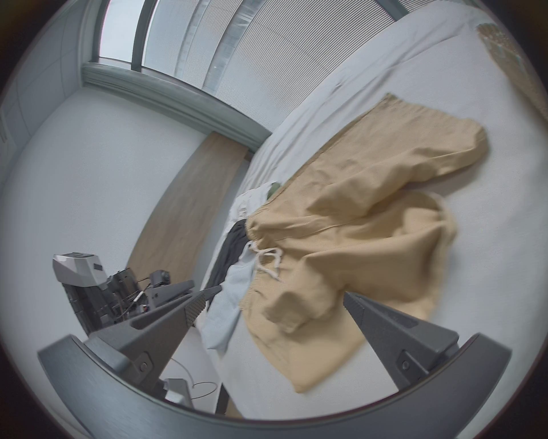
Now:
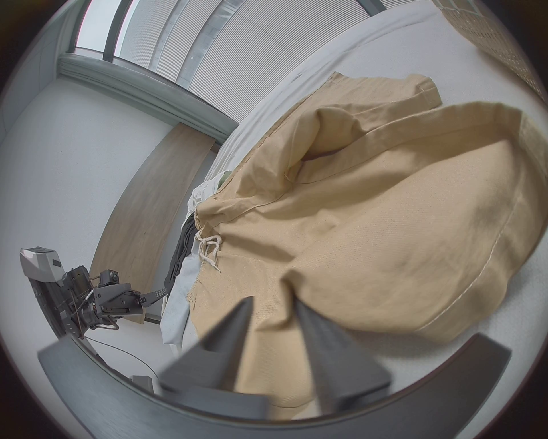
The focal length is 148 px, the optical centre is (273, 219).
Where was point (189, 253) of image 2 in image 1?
[236, 261]
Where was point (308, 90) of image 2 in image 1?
[359, 107]
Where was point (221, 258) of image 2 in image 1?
[283, 270]
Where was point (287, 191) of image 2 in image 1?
[365, 215]
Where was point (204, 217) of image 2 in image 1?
[263, 230]
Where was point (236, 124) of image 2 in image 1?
[269, 133]
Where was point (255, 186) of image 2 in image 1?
[334, 208]
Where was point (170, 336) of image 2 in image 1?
[215, 341]
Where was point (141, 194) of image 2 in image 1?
[178, 200]
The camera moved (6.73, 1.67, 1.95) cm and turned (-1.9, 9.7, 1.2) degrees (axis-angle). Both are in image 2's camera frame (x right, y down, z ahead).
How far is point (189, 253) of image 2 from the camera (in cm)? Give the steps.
Match in image 1: (236, 261)
Lens distortion: too large to triangulate
Depth ≈ 40.2 cm
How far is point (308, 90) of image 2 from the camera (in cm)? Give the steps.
Match in image 1: (359, 107)
Lens distortion: too large to triangulate
Depth ≈ 25.7 cm
